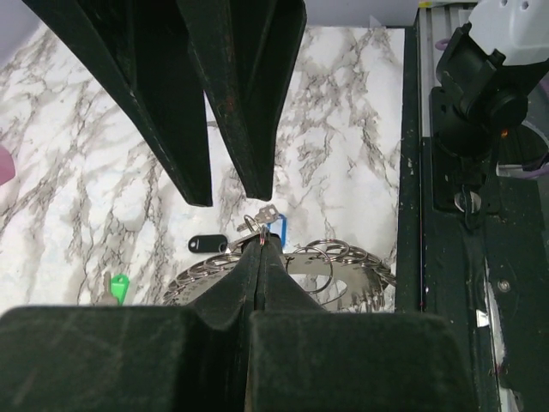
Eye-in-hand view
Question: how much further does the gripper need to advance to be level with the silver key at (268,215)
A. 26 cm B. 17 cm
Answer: B

